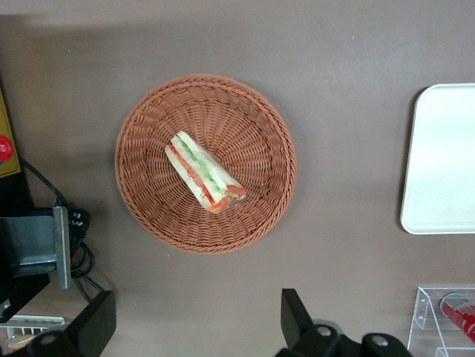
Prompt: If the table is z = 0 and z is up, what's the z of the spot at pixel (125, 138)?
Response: Its height is 0.053 m.

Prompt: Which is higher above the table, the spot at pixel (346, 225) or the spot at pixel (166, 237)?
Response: The spot at pixel (166, 237) is higher.

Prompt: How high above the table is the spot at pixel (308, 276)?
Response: It's 0.000 m up.

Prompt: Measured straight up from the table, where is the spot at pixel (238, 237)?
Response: Its height is 0.042 m.

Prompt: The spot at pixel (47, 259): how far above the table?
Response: It's 0.050 m up.

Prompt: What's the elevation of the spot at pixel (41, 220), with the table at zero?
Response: It's 0.054 m up.

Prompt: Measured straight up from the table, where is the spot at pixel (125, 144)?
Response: Its height is 0.052 m.

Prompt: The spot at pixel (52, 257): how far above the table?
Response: It's 0.048 m up.

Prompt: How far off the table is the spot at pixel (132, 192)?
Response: It's 0.044 m up.

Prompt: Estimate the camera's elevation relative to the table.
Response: The camera is at 0.513 m.

